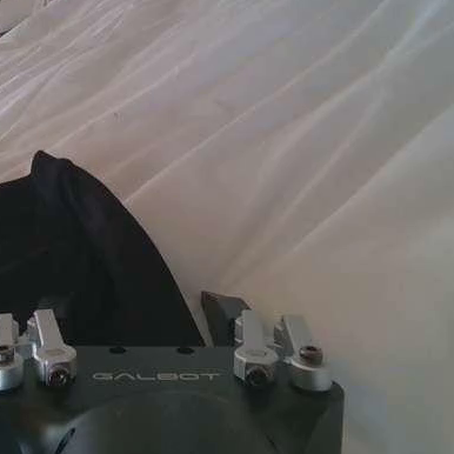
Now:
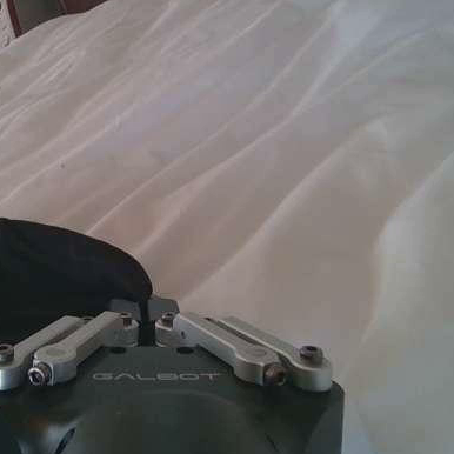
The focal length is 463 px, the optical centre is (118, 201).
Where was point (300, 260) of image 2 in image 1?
[428, 219]
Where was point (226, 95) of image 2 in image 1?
[303, 42]
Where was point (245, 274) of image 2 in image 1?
[353, 233]
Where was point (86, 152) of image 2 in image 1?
[142, 101]
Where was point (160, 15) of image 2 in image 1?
out of view
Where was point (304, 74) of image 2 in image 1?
[400, 18]
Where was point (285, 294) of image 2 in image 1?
[413, 258]
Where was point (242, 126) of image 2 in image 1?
[328, 73]
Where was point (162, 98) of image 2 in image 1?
[227, 46]
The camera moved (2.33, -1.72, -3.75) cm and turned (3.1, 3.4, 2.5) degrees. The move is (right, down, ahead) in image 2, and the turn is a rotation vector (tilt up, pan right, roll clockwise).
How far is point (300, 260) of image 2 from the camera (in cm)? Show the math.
Same point in image 1: (428, 219)
Lens distortion: small
Corrected for the turn = (428, 219) rotated by (-3.1, -3.4, -2.5) degrees = (391, 231)
Parallax in x = 391 - 300 = 91 px
Pixels from centre = 391 - 118 = 273 px
Depth = (focal length * move right - pixels from centre * move ahead) / parallax = (463 * 2.33 - 273 * (-3.75)) / 91 = (1078.79 - (-1023.75)) / 91 = 2102.54 / 91 = 23.1 cm
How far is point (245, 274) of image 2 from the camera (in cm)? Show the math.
Same point in image 1: (353, 233)
Lens distortion: small
Corrected for the turn = (353, 233) rotated by (-3.1, -3.4, -2.5) degrees = (322, 248)
Parallax in x = 322 - 245 = 77 px
Pixels from centre = 322 - 118 = 204 px
Depth = (focal length * move right - pixels from centre * move ahead) / parallax = (463 * 2.33 - 204 * (-3.75)) / 77 = (1078.79 - (-765)) / 77 = 1843.79 / 77 = 23.9 cm
